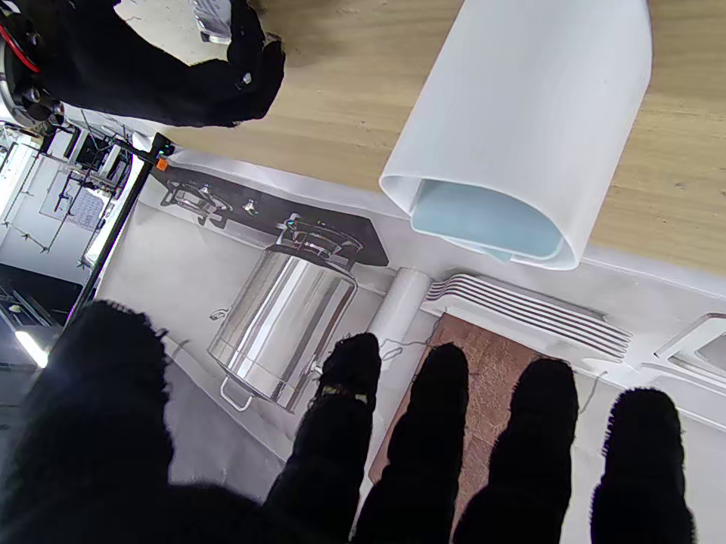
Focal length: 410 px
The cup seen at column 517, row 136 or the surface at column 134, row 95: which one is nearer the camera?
the cup seen at column 517, row 136
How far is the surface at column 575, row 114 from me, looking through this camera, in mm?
about 161mm
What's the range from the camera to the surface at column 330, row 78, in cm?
about 37.8cm
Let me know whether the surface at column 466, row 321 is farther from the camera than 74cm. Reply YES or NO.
NO
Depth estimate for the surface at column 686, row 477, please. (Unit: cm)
about 40.2cm
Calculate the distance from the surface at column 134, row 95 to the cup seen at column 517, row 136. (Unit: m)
about 0.266m
